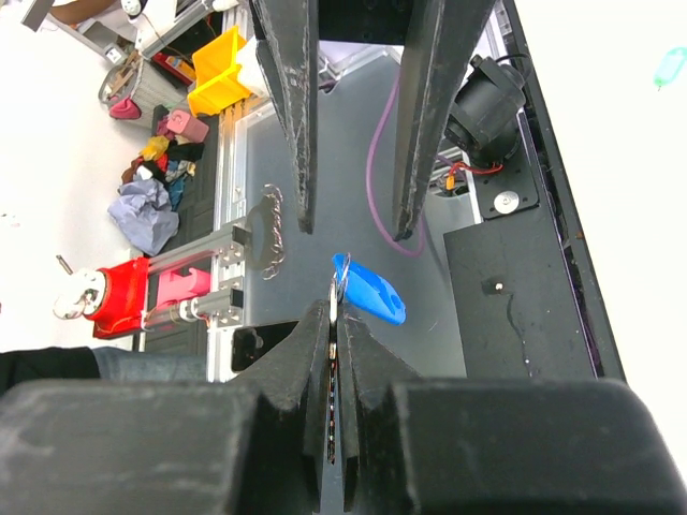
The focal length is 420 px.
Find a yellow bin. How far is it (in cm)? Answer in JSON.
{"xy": [218, 90], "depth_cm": 86.7}
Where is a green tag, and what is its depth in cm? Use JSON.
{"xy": [667, 64], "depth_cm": 46.8}
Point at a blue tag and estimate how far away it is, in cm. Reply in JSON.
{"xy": [370, 292], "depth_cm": 16.2}
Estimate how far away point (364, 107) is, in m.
0.70
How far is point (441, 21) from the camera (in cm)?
10.6
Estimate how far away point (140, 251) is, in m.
2.35
